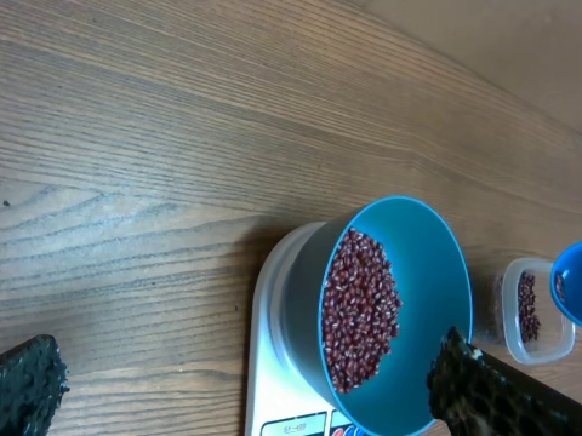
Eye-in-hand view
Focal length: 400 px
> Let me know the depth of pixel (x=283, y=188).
35.9 centimetres
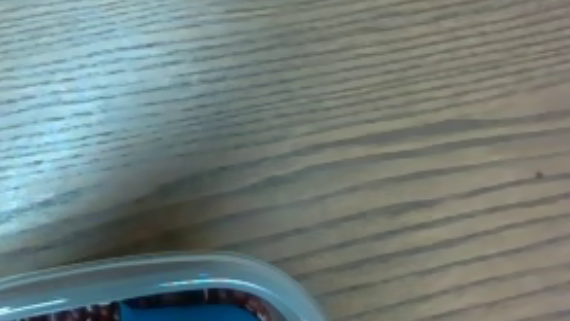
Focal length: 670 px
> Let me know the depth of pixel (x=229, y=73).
27.5 centimetres
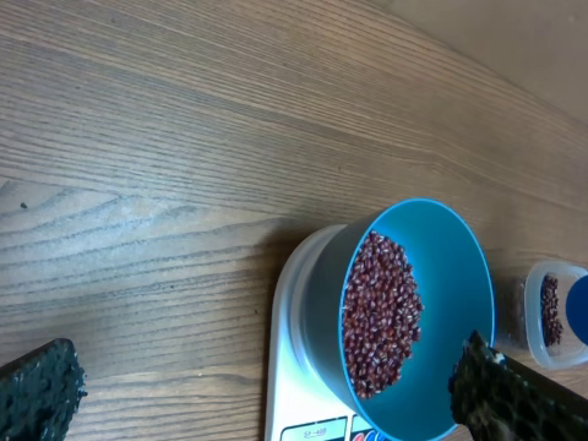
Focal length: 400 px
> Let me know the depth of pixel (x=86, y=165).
25.4 centimetres
